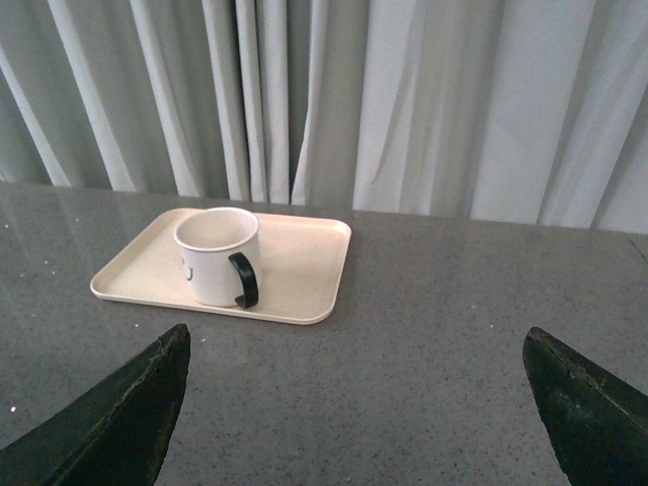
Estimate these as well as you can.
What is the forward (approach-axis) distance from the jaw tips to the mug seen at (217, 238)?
36.7 cm
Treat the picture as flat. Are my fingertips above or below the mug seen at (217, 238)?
below
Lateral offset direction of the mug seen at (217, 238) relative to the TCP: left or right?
left
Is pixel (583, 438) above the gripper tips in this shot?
no
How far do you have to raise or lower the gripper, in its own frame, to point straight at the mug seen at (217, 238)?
down: 17.3 cm
